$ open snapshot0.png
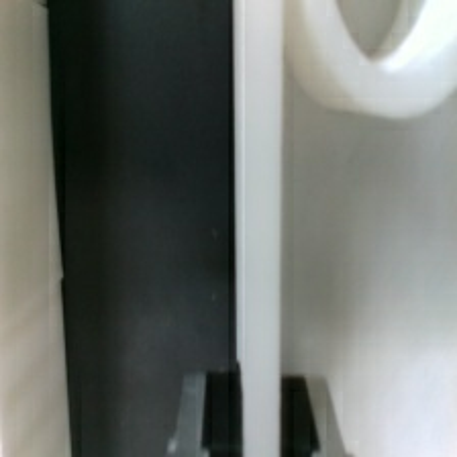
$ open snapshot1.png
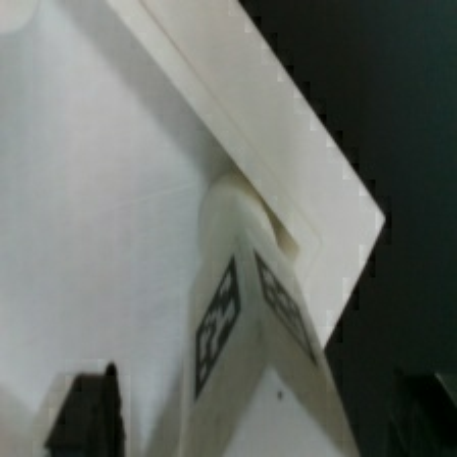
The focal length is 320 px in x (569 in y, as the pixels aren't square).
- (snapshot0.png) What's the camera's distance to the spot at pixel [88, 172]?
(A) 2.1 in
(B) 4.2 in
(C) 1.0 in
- B
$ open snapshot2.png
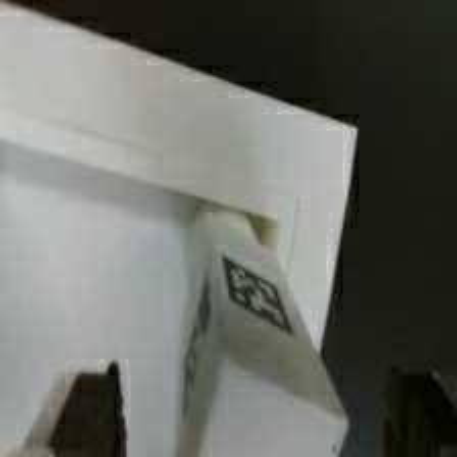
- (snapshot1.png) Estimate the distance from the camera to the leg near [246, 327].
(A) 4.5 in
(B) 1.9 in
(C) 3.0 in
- C
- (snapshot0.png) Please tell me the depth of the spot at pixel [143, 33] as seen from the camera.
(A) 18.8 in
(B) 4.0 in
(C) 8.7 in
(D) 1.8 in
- B
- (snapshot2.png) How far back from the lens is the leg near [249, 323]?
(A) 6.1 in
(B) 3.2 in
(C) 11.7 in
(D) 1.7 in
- B
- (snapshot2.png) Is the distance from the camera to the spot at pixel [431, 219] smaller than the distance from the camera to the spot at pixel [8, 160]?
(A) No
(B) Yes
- A
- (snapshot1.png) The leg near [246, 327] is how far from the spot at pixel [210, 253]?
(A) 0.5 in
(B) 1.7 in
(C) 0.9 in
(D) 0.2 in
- B
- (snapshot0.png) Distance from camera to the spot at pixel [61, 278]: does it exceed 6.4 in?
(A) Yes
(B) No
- B
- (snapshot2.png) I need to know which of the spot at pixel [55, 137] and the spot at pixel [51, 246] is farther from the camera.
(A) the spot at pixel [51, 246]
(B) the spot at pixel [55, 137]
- A
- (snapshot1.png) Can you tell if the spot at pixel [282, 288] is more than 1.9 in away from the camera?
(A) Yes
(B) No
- A
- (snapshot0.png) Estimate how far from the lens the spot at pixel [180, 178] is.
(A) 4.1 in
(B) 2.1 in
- A
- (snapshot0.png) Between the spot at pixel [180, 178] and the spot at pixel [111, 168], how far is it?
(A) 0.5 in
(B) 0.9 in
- B
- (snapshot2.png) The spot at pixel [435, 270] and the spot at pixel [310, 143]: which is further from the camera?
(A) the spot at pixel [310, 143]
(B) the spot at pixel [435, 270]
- B
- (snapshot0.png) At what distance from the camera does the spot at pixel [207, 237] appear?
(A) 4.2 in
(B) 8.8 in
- A
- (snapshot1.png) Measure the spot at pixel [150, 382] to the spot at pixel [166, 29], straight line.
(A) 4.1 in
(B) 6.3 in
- A
